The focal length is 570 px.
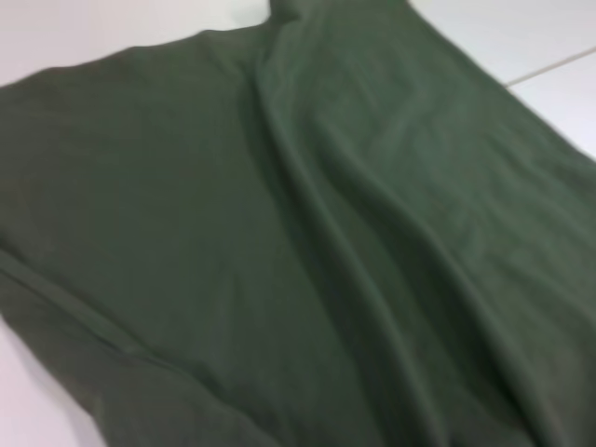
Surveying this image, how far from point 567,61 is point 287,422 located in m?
0.44

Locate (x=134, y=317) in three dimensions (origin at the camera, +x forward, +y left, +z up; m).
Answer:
(0.330, 0.091, -0.052)

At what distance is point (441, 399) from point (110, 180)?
258mm

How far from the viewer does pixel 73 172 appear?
1.307 feet

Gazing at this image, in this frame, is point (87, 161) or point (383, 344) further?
point (87, 161)

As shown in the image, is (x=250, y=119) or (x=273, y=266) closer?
(x=273, y=266)

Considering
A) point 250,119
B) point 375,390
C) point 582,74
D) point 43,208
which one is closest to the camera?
point 375,390

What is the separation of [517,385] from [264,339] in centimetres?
14.0

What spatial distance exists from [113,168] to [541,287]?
29.9cm

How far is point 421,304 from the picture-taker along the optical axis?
13.67 inches

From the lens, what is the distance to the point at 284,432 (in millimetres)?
294

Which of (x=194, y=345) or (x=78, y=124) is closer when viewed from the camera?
(x=194, y=345)

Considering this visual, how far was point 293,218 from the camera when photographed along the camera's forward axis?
38.5cm

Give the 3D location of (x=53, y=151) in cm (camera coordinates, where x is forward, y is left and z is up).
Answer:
(41.0, 17.1, 5.4)

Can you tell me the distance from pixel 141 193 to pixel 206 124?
0.272 ft

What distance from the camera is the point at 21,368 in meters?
0.31

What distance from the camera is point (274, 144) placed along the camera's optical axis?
427 mm

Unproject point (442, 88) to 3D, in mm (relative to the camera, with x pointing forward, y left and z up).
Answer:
(494, -130, 120)

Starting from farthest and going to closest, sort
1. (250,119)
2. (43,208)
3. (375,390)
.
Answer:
(250,119) → (43,208) → (375,390)

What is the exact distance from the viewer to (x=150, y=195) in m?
0.39

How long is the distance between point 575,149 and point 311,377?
290 millimetres

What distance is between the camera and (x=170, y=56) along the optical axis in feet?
1.61

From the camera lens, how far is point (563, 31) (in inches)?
22.54
